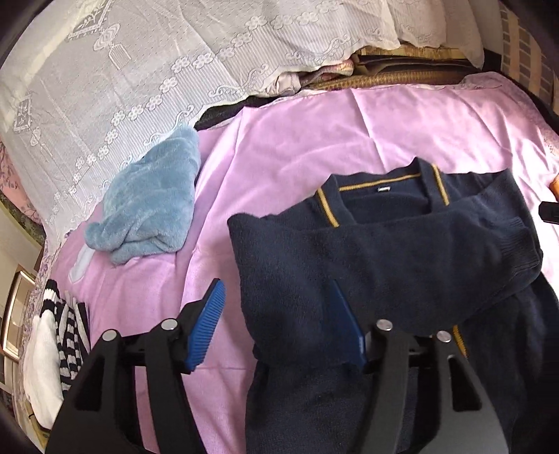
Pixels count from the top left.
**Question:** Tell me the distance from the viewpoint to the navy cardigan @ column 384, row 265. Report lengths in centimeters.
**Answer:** 16.0 cm

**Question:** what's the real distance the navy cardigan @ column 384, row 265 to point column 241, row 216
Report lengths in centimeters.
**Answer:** 14.5 cm

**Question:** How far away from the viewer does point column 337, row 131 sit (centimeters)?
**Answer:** 32.4 cm

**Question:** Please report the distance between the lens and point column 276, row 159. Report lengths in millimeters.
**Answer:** 335 mm

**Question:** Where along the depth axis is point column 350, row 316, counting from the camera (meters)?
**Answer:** 0.080 m

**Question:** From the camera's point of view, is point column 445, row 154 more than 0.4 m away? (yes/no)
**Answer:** no

